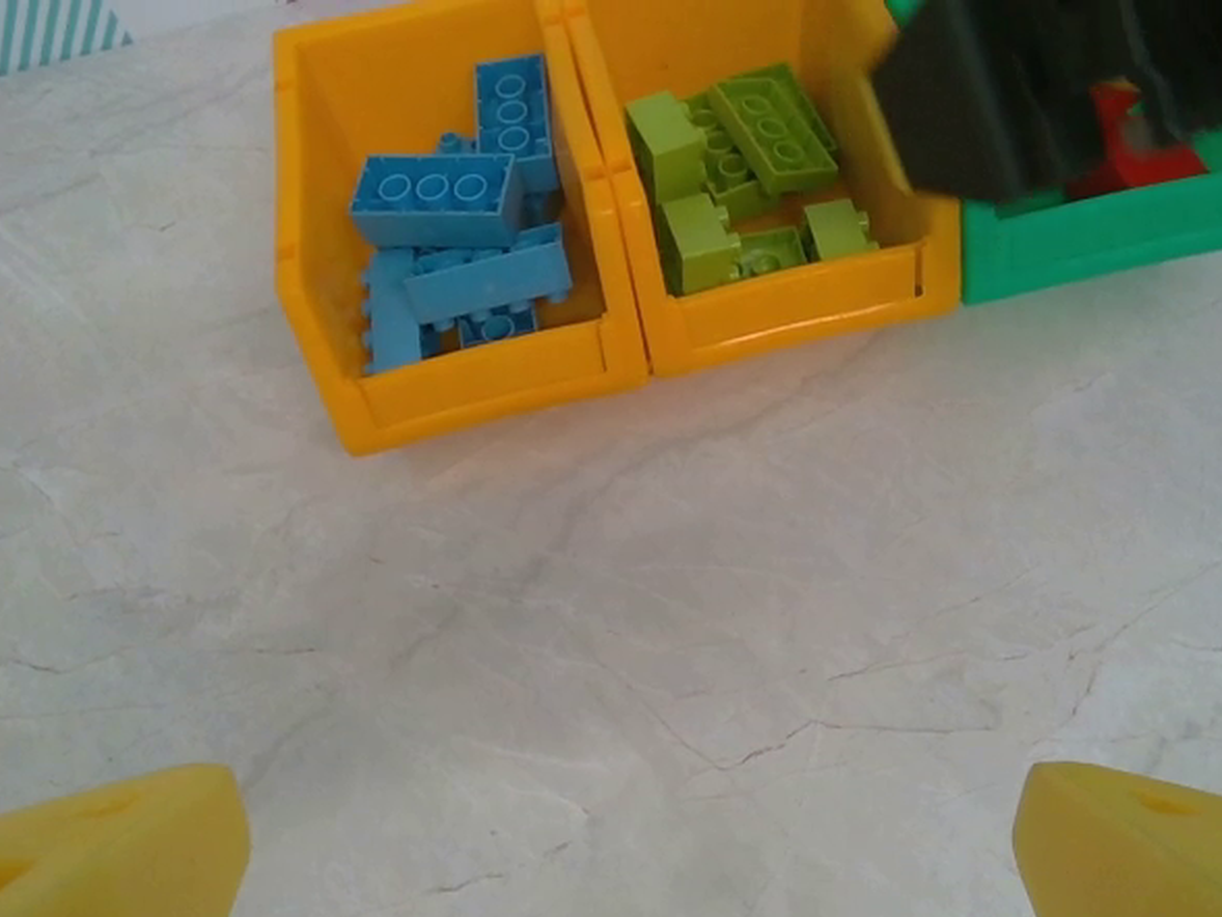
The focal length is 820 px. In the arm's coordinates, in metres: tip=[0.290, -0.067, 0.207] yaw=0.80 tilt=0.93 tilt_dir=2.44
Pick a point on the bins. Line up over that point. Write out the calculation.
Bins: pixel (469, 395)
Where the gripper would land: (681, 875)
Offset right in the picture ≈ -0.070 m
Offset up in the picture ≈ 0.164 m
Picture right, in the arm's axes = (cos(yaw), sin(yaw)) = (cos(0.80), sin(0.80)) = (0.697, 0.717)
Picture up, in the arm's axes = (-sin(yaw), cos(yaw)) = (-0.717, 0.697)
Move = offset right · picture right + offset up · picture up = -0.070 · (0.697, 0.717) + 0.164 · (-0.717, 0.697) = (-0.166, 0.064) m
Target = tip + move = (0.290, -0.067) + (-0.166, 0.064) = (0.124, -0.003) m
Length of the move = √((-0.166)² + 0.064²) = 0.178 m
Lined up to begin with (within 0.02 m)? 0.178 ≥ 0.02, so no
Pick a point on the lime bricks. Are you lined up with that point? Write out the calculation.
Lime bricks: pixel (729, 177)
Where the gripper would land: (681, 875)
Offset right in the picture ≈ 0.033 m
Offset up in the picture ≈ 0.269 m
Picture right, in the arm's axes = (cos(yaw), sin(yaw)) = (cos(0.80), sin(0.80)) = (0.697, 0.717)
Picture up, in the arm's axes = (-sin(yaw), cos(yaw)) = (-0.717, 0.697)
Move = offset right · picture right + offset up · picture up = 0.033 · (0.697, 0.717) + 0.269 · (-0.717, 0.697) = (-0.170, 0.211) m
Target = tip + move = (0.290, -0.067) + (-0.170, 0.211) = (0.120, 0.144) m
Length of the move = √((-0.170)² + 0.211²) = 0.271 m
Lined up (within 0.02 m)? 0.271 ≥ 0.02, so no
